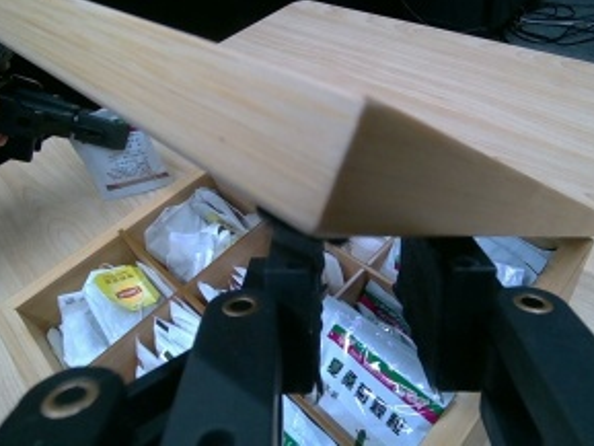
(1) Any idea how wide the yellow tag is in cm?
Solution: 2.2 centimeters
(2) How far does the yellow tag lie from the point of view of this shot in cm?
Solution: 25.7 centimeters
